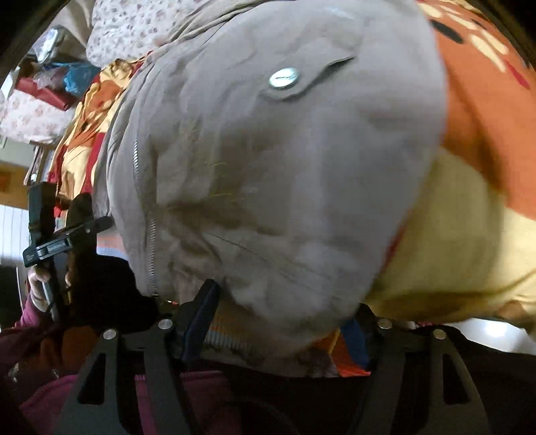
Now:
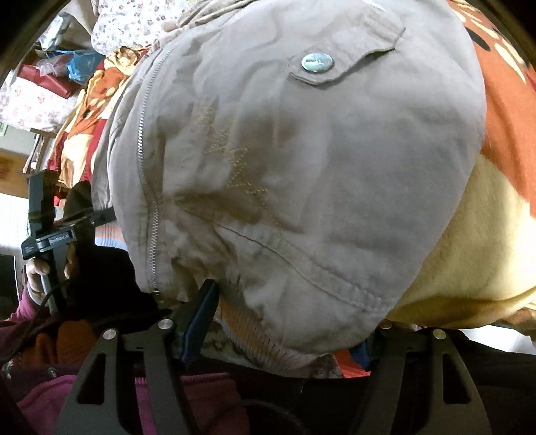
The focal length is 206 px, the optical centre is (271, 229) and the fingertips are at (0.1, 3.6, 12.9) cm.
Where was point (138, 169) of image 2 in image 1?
[135, 182]
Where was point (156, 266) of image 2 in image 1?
[154, 271]
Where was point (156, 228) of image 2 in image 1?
[154, 236]
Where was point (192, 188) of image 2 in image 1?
[181, 199]
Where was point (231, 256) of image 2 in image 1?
[217, 259]
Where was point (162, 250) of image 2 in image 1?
[159, 256]
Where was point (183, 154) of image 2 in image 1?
[173, 169]
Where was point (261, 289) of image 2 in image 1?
[247, 288]
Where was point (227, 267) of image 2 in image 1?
[214, 269]
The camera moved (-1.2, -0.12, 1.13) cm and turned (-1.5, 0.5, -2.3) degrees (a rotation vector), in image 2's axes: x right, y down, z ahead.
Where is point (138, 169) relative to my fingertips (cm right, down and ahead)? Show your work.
Match in image 1: (135, 182)
Lens distortion: too large to triangulate
Estimated depth ≈ 13.0 cm
Right of the camera ≈ -10.3 cm
Down from the camera ≈ -4.6 cm
From the fingertips = (right, down, depth) − fingertips = (-10.3, -4.6, 13.0) − (0.1, 3.6, 12.9) = (-10.4, -8.2, 0.1) cm
Would closing now pinch that exact spot? no
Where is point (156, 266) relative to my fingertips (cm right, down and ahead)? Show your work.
Match in image 1: (154, 271)
Lens distortion: too large to triangulate
Estimated depth ≈ 14.8 cm
Right of the camera ≈ -9.4 cm
Down from the camera ≈ 3.1 cm
From the fingertips = (right, down, depth) − fingertips = (-9.4, 3.1, 14.8) − (0.1, 3.6, 12.9) = (-9.5, -0.5, 1.9) cm
Would closing now pinch that exact spot? no
